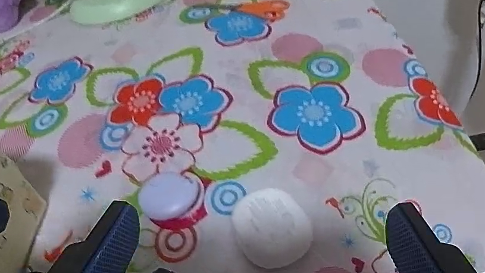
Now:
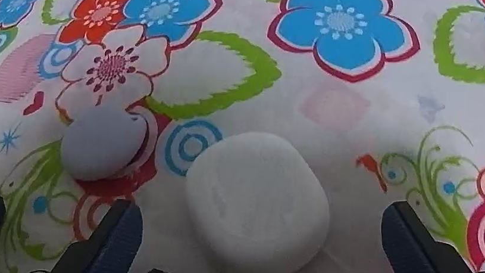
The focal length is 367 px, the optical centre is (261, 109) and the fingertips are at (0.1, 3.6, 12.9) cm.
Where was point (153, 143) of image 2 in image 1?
[203, 196]
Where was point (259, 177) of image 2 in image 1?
[274, 212]
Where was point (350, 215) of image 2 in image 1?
[323, 231]
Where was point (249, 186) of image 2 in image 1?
[269, 217]
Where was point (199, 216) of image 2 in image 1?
[241, 236]
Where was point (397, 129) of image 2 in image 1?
[350, 182]
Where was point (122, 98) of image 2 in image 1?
[174, 167]
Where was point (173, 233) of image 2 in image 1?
[224, 246]
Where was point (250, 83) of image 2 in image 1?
[259, 157]
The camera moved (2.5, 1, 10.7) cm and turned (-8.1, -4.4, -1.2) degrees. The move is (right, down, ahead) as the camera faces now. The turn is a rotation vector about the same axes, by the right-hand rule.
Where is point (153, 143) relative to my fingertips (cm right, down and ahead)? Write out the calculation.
Same point in image 1: (203, 196)
Lens distortion: small
With the camera's turn undone = (203, 196) rotated by (8.1, 4.4, 1.2) degrees = (231, 141)
Disparity in x = 231 - 153 = 78 px
Pixels from centre = 231 - 261 = -30 px
Depth = (focal length * move right - pixels from centre * move ahead) / disparity = (367 * 2.5 - (-30) * 10.7) / 78 = (917.5 - (-321)) / 78 = 1238.5 / 78 = 15.9 cm
Right of the camera: about -4.8 cm
Down from the camera: about 1.6 cm
Offset = (right, down, depth) - fingertips = (-4.8, 1.6, 15.9) - (0.1, 3.6, 12.9) = (-4.9, -2.0, 3.0) cm
Would closing now pinch that exact spot? no
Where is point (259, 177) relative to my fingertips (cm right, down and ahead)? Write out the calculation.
Same point in image 1: (274, 212)
Lens distortion: small
With the camera's turn undone = (274, 212) rotated by (8.1, 4.4, 1.2) degrees = (300, 159)
Disparity in x = 300 - 259 = 41 px
Pixels from centre = 300 - 261 = 39 px
Depth = (focal length * move right - pixels from centre * move ahead) / disparity = (367 * 2.5 - 39 * 10.7) / 41 = (917.5 - 417.3) / 41 = 500.2 / 41 = 12.2 cm
Right of the camera = (x - centre x) * depth / focal length = (259 - 261) * 12.2 / 367 = -0.1 cm
Down from the camera = (y - centre y) * depth / focal length = (177 - 109) * 12.2 / 367 = 2.3 cm
Offset = (right, down, depth) - fingertips = (-0.1, 2.3, 12.2) - (0.1, 3.6, 12.9) = (-0.2, -1.3, -0.7) cm
Would closing now pinch that exact spot? maybe
